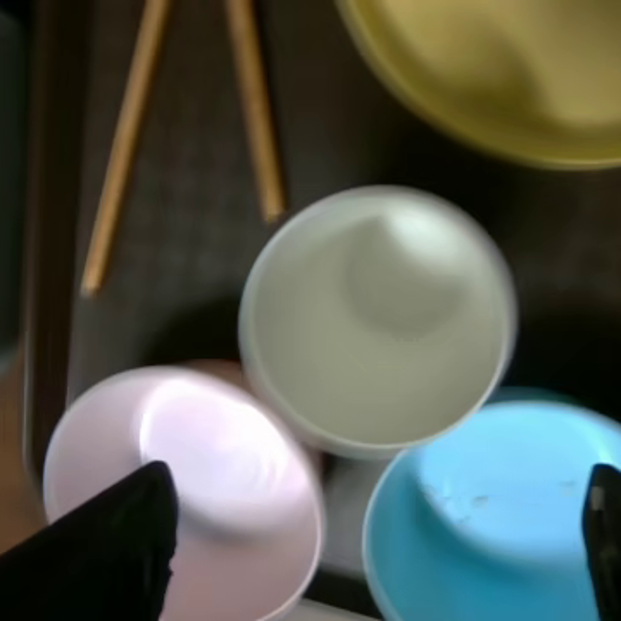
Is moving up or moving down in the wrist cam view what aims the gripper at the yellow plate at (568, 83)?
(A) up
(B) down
A
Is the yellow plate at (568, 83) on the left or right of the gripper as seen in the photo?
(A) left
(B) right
B
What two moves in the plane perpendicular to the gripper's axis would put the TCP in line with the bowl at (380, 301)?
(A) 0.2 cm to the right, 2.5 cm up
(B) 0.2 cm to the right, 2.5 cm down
B
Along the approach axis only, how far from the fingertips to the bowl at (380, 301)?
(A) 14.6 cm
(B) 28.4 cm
A
